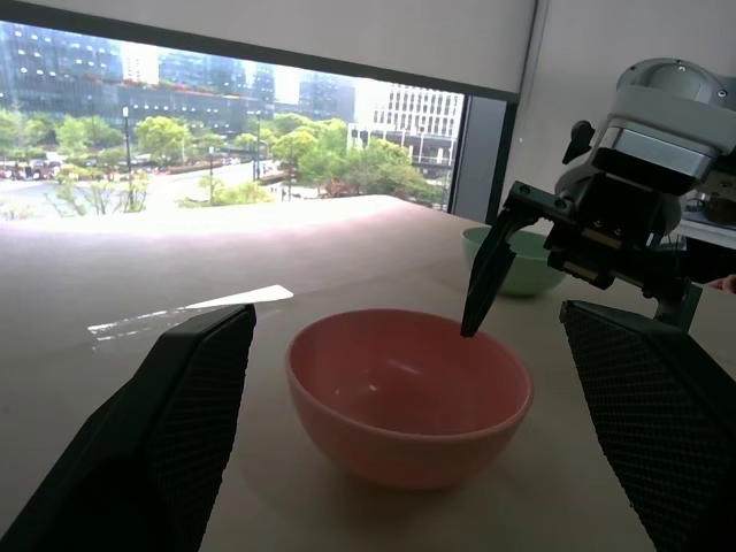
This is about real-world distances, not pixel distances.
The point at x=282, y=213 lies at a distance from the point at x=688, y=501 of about 735 mm.
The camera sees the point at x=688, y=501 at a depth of 64 mm.
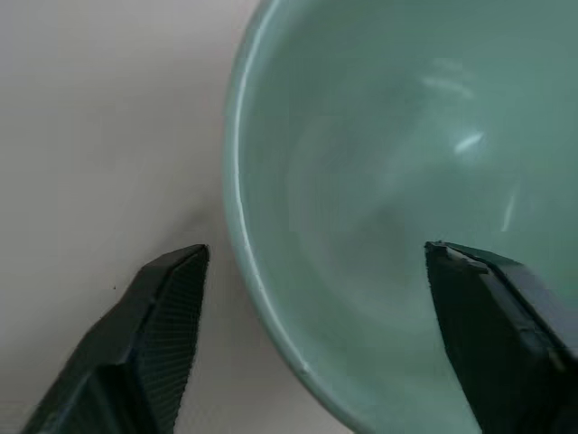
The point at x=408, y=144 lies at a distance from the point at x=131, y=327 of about 103 mm.
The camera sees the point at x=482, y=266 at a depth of 74 mm.
